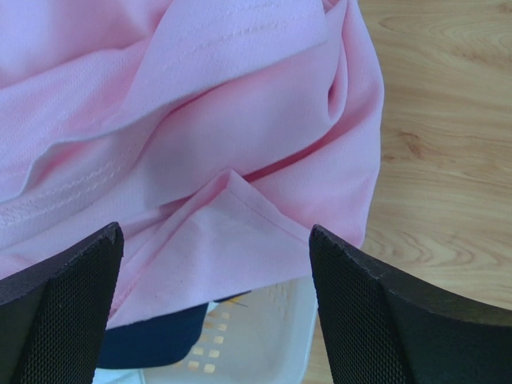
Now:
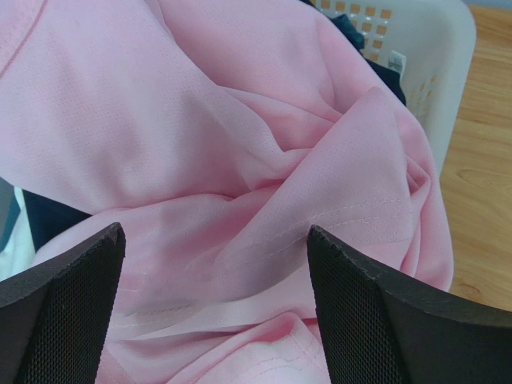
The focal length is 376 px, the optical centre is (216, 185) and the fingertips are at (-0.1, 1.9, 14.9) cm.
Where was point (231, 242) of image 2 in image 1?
[134, 82]
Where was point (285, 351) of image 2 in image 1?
[229, 212]
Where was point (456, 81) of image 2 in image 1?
out of view
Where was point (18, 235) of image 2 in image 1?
out of view
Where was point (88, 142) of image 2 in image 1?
out of view
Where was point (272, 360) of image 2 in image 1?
[219, 225]
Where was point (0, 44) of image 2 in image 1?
out of view
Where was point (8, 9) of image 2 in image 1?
out of view
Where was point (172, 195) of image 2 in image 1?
[60, 59]
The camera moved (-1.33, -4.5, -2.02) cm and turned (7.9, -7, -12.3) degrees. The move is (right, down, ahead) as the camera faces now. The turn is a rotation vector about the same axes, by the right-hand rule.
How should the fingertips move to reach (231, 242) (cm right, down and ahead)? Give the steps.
Match in image 1: (134, 82)
Lens distortion: small
Corrected for the turn = (134, 82) rotated by (-7.9, 7, 12.3) degrees = (200, 127)
Disparity in y = 127 - 242 = -115 px
Pixels from centre = 127 - 185 = -58 px
Depth = (focal length · move down - pixels from centre · move ahead) / disparity = (376 · (-4.5) - (-58) · (-2.02)) / (-115) = (-1692 - 117.16) / (-115) = -1809.16 / (-115) = 15.7 cm
Right of the camera = (x - centre x) · depth / focal length = (231 - 216) · 15.7 / 376 = 0.6 cm
Down from the camera = (y - centre y) · depth / focal length = (242 - 185) · 15.7 / 376 = 2.4 cm
From the fingertips = (right, down, depth) - fingertips = (0.6, 2.4, 15.7) - (-0.1, 1.9, 14.9) = (0.7, 0.5, 0.8) cm
Is that point where the fingertips would close? yes
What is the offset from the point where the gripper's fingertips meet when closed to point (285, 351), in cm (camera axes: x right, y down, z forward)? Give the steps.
Match in image 1: (229, 212)
Lens distortion: small
Corrected for the turn = (229, 212) rotated by (-7.9, 7, 12.3) degrees = (264, 272)
Disparity in y = 272 - 351 = -79 px
Pixels from centre = 272 - 185 = 87 px
Depth = (focal length · move down - pixels from centre · move ahead) / disparity = (376 · (-4.5) - 87 · (-2.02)) / (-79) = (-1692 - (-175.74)) / (-79) = -1516.26 / (-79) = 19.2 cm
Right of the camera = (x - centre x) · depth / focal length = (285 - 216) · 19.2 / 376 = 3.5 cm
Down from the camera = (y - centre y) · depth / focal length = (351 - 185) · 19.2 / 376 = 8.5 cm
From the fingertips = (right, down, depth) - fingertips = (3.5, 8.5, 19.2) - (-0.1, 1.9, 14.9) = (3.6, 6.6, 4.3) cm
Is that point where the fingertips would close? no
